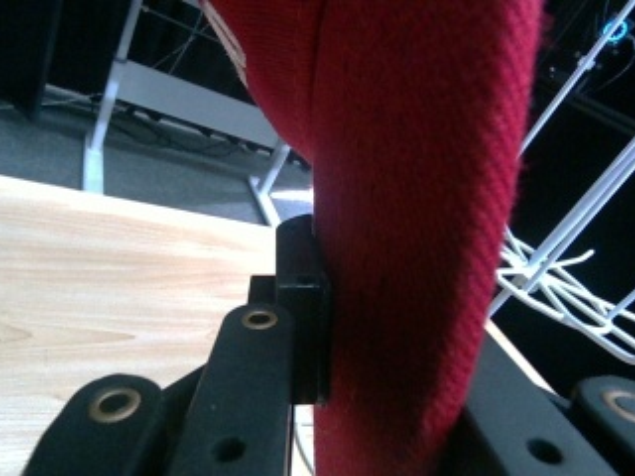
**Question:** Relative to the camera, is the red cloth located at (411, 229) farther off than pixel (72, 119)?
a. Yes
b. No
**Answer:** b

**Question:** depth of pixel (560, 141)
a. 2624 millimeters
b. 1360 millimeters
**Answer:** b

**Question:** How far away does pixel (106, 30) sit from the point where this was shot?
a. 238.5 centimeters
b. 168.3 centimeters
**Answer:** b

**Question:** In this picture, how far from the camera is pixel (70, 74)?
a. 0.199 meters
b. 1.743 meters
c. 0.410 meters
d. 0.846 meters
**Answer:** b

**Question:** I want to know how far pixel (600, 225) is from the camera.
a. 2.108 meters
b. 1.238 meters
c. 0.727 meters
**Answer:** b

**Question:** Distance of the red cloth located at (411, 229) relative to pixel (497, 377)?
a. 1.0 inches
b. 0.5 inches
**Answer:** a

